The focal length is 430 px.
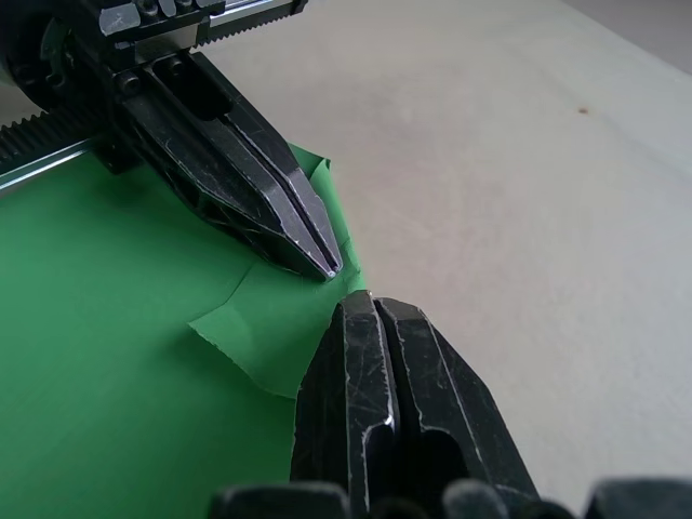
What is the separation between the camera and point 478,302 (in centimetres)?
12.1

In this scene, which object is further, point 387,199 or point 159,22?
point 387,199

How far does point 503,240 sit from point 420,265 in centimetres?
3.1

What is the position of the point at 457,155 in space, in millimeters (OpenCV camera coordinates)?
(42, -38, 159)

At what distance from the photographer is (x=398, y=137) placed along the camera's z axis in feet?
0.531

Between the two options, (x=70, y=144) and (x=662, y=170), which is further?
(x=662, y=170)

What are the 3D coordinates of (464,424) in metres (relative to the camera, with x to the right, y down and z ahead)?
(0.017, 0.024, 0.059)

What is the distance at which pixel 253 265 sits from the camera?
11.9cm

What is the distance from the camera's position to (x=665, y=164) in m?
0.162

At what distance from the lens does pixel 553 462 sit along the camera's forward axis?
0.096 meters

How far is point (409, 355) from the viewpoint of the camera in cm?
6.9

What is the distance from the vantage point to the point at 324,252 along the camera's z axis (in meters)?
0.115

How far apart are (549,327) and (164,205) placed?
11.9cm

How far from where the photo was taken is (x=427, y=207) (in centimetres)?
14.2

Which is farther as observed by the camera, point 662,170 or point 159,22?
point 662,170

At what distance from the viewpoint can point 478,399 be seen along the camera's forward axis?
0.212ft

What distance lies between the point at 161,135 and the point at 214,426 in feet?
0.237

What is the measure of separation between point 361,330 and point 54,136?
110 millimetres

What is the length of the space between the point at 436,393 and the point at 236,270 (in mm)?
72

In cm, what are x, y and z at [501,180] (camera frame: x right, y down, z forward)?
(5.6, -2.7, 15.2)

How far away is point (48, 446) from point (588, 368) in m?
0.129
